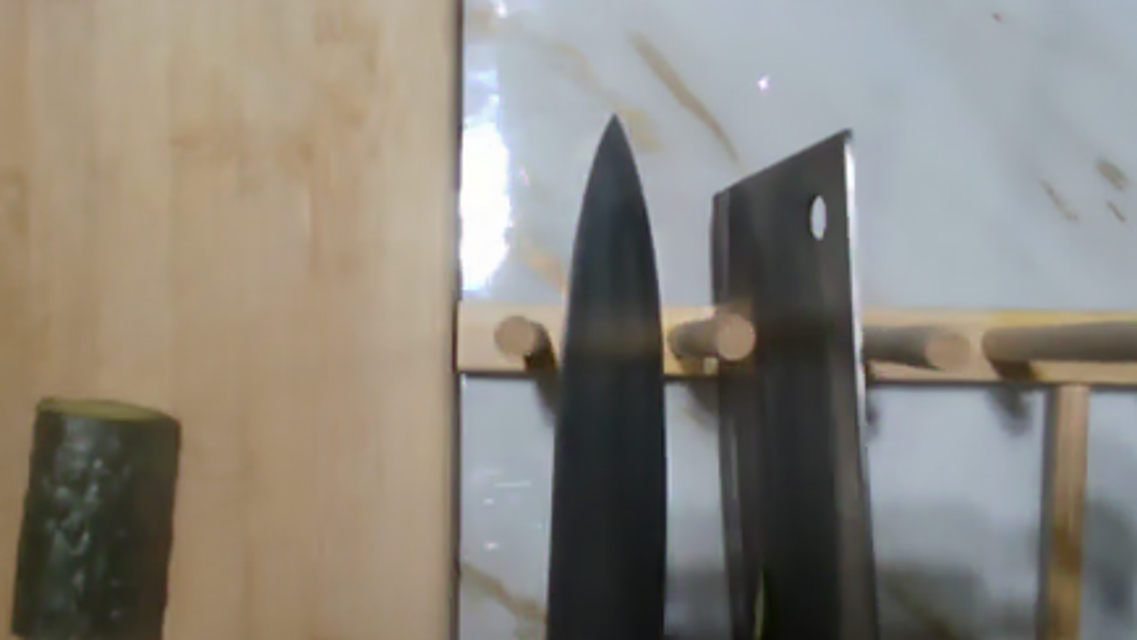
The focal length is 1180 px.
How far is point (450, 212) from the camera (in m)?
0.328
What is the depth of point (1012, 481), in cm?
34.3
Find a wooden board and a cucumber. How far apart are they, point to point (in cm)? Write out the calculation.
Wooden board: at (45, 173), depth ≈ 33.2 cm
Cucumber: at (90, 583), depth ≈ 30.5 cm
Offset in the image plane ≈ 11.3 cm
Depth offset = 33.2 − 30.5 = 2.7 cm
Distance = √(offset in the image plane² + depth offset²) = √(11.3² + 2.7²) = 11.6 cm
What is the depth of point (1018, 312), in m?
0.330
